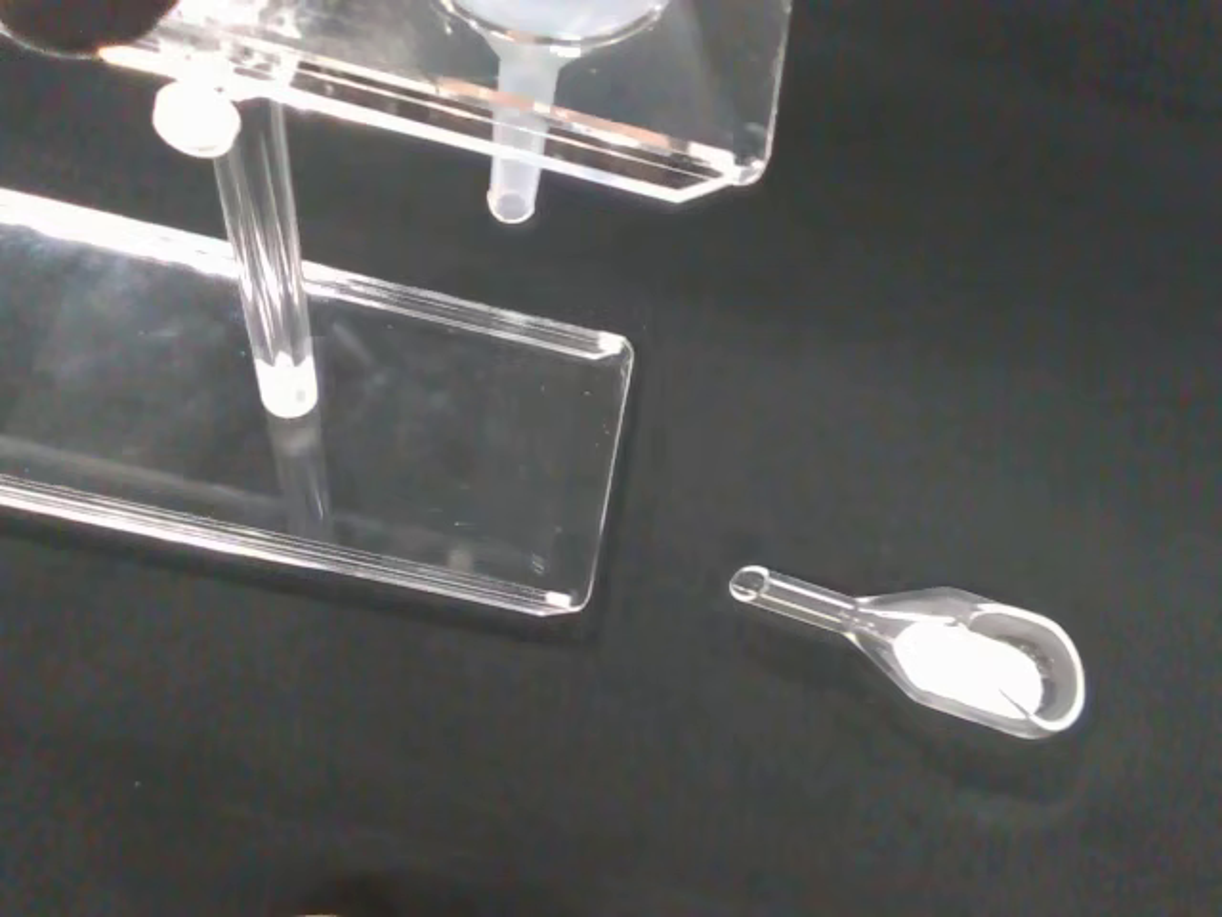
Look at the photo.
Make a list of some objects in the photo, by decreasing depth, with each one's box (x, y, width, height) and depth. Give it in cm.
clear acrylic stand: [0, 0, 789, 615], 35.3 cm
clear glass weighing funnel: [729, 565, 357, 174], 34.8 cm
white powder: [894, 623, 149, 95], 34.8 cm
white powder: [254, 352, 65, 66], 33.9 cm
clear glass weighing funnel: [105, 0, 685, 203], 19.0 cm

